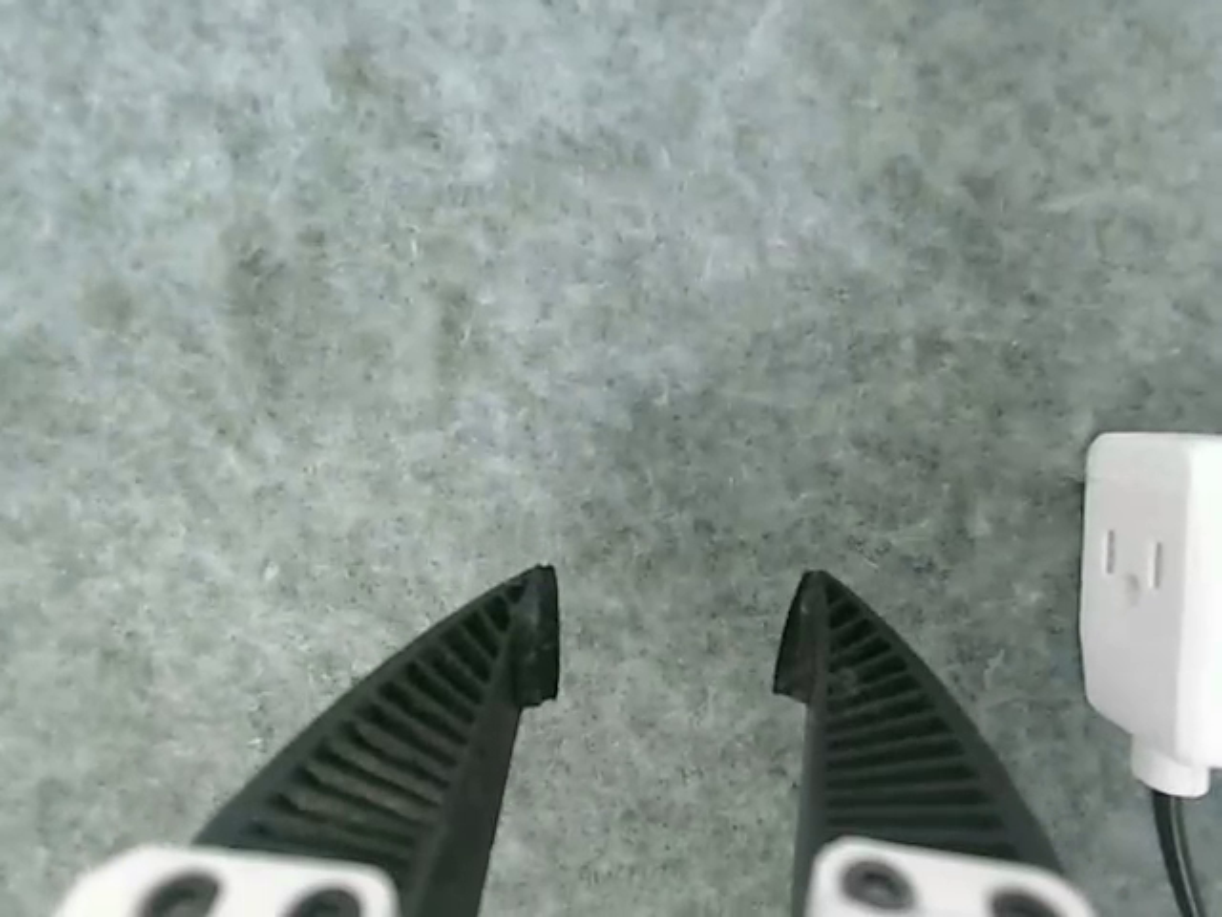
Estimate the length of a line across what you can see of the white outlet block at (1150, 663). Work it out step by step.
Real size ≈ 5.7 cm
Edges: (1150, 432), (1150, 788)
Size in pixels = 788 − 432 = 356 px
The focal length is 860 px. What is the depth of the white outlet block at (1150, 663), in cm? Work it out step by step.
Depth = focal length × real size / size in pixels = 860 × 5.7 / 356 = 13.8 cm
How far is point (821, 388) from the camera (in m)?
0.15
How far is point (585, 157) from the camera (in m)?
0.15
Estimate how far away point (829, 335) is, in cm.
15.2
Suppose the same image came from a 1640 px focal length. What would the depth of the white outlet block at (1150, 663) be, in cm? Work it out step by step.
Depth = focal length × real size / size in pixels = 1640 × 5.7 / 356 = 26.3 cm
